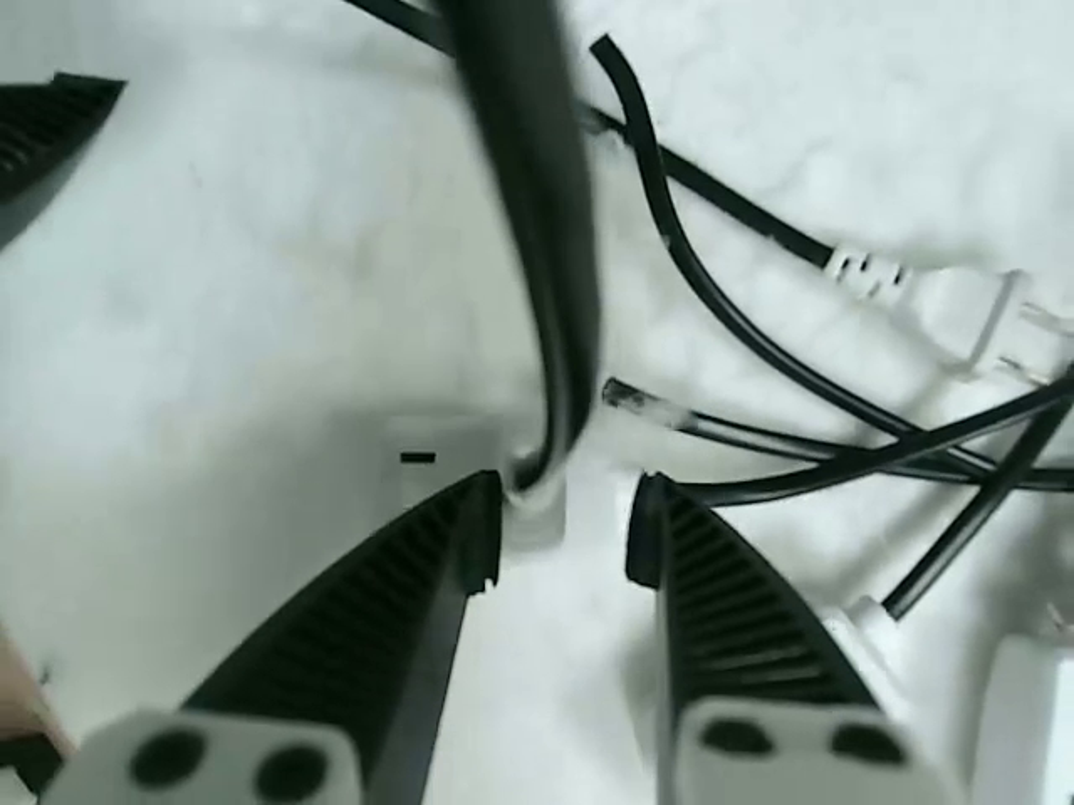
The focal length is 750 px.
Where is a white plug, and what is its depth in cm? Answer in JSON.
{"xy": [985, 319], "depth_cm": 16.3}
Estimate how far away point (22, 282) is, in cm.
16.5
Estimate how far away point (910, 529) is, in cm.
16.6
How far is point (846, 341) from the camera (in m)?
0.167
